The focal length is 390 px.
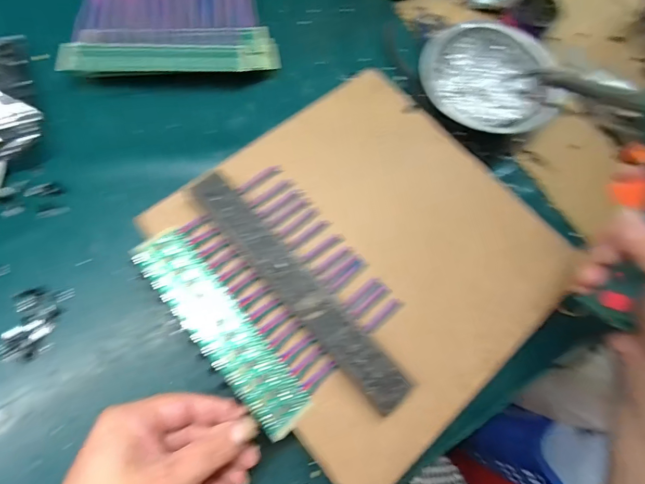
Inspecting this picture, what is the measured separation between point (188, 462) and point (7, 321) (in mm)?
188

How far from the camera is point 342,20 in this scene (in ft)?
1.44

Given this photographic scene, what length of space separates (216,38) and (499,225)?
12.17 inches

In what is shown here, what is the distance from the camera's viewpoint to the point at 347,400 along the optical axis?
271 millimetres

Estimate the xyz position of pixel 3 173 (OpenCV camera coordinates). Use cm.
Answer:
(-26.8, -5.8, 30.6)

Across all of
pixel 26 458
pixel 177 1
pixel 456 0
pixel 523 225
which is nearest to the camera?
pixel 26 458

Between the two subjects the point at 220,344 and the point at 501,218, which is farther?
the point at 501,218

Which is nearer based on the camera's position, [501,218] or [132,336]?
[132,336]

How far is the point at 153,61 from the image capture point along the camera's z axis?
0.35 meters

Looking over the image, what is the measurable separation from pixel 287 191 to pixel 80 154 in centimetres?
18.7

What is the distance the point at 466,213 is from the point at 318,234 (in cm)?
12.7

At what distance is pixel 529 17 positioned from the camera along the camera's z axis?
42.7 centimetres

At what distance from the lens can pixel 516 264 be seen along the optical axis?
312 millimetres

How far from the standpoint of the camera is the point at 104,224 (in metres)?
0.31

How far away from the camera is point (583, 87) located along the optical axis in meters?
0.31

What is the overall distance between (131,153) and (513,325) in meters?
0.34

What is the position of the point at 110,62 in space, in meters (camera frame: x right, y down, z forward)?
(-0.196, -0.164, 0.340)

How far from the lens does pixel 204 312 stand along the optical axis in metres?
0.27

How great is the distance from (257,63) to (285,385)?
0.30 meters

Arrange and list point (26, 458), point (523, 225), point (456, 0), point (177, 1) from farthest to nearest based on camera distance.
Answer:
1. point (456, 0)
2. point (177, 1)
3. point (523, 225)
4. point (26, 458)

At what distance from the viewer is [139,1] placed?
368mm

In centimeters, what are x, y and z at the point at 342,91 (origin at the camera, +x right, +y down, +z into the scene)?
(1.6, -13.9, 36.1)
